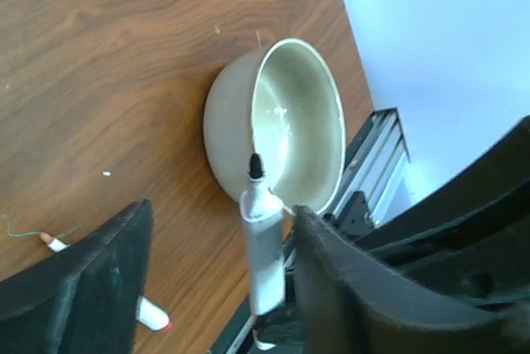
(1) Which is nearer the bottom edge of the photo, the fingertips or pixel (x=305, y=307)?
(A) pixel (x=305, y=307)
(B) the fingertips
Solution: (A) pixel (x=305, y=307)
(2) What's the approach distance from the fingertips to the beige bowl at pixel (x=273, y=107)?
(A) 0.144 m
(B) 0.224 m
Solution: (B) 0.224 m
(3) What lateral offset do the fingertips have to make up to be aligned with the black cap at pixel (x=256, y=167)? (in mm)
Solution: 12 mm to the right
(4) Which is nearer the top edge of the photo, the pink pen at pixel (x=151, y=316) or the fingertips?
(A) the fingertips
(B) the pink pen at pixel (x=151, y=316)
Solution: (A) the fingertips
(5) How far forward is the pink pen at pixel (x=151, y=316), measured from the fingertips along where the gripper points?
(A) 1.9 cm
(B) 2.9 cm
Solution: (B) 2.9 cm
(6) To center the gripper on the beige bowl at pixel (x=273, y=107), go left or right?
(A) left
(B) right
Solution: (B) right
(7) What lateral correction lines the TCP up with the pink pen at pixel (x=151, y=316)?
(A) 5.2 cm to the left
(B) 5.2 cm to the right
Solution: (A) 5.2 cm to the left
